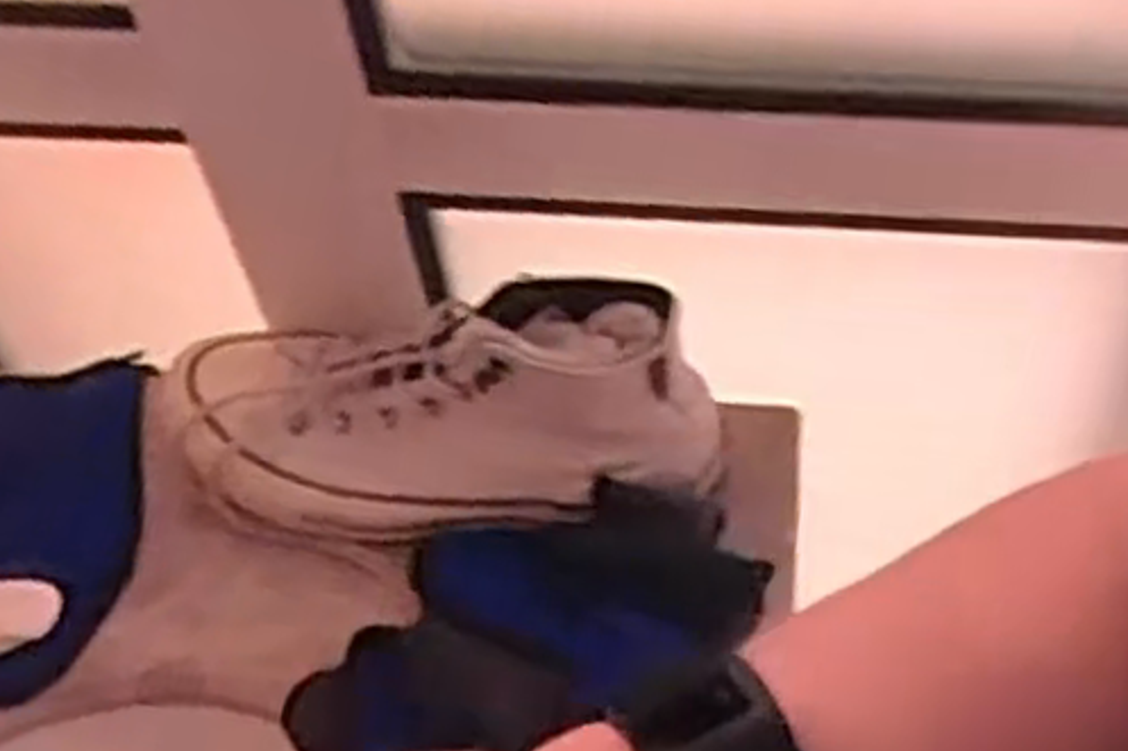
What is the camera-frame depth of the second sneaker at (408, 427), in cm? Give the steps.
Opposite edges: (184, 458), (698, 372)
Real size parallel to the image plane ≈ 22.9 cm
Apparent size = √((698 - 184)² + (458 - 372)²) = 521 px
Focal length ≈ 1600 px
Depth = focal length · real size / apparent size = 1600 · 22.9 / 521 = 70.3 cm
